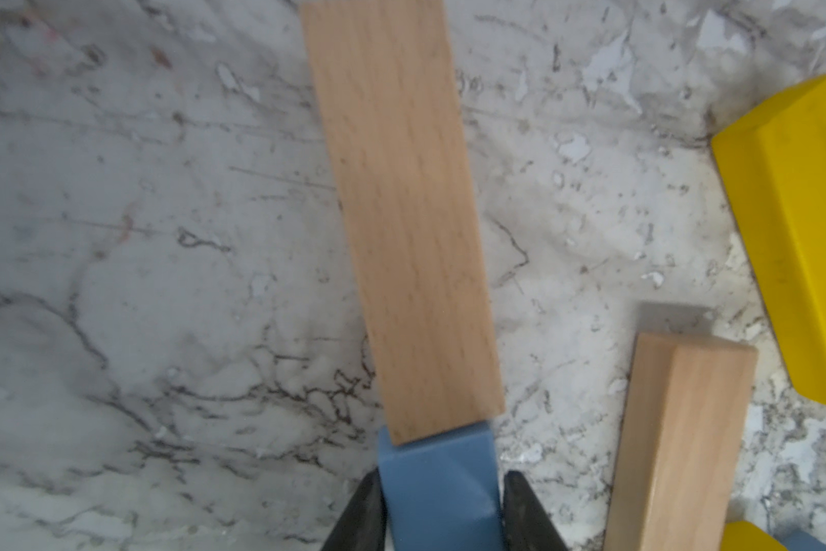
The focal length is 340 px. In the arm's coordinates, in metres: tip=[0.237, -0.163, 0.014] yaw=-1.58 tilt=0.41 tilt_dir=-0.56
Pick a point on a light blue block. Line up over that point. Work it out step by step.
Light blue block: pixel (435, 535)
Going straight down, the gripper lands at: (437, 484)
Offset right in the image ≈ -0.003 m
Offset up in the image ≈ -0.004 m
Image right, in the arm's axes = (cos(yaw), sin(yaw)) = (cos(-1.58), sin(-1.58)) = (-0.009, -1.000)
Image up, in the arm's axes = (-sin(yaw), cos(yaw)) = (1.000, -0.009)
Move = offset right · image right + offset up · image up = -0.003 · (-0.009, -1.000) + (-0.004) · (1.000, -0.009) = (-0.004, 0.003) m
Goal = tip + move = (0.237, -0.163) + (-0.004, 0.003) = (0.233, -0.160) m
Length of the move = √((-0.004)² + 0.003²) = 0.005 m
Lined up before the move (within 0.02 m)? 0.005 < 0.02, so yes
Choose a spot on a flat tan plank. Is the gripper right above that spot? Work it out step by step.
Flat tan plank: pixel (403, 216)
Going straight down, the gripper lands at: (437, 484)
Offset right in the image ≈ -0.010 m
Offset up in the image ≈ 0.067 m
Image right, in the arm's axes = (cos(yaw), sin(yaw)) = (cos(-1.58), sin(-1.58)) = (-0.009, -1.000)
Image up, in the arm's axes = (-sin(yaw), cos(yaw)) = (1.000, -0.009)
Move = offset right · image right + offset up · image up = -0.010 · (-0.009, -1.000) + 0.067 · (1.000, -0.009) = (0.067, 0.009) m
Goal = tip + move = (0.237, -0.163) + (0.067, 0.009) = (0.304, -0.154) m
Length of the move = √(0.067² + 0.009²) = 0.068 m
Lined up (within 0.02 m)? 0.068 ≥ 0.02, so no
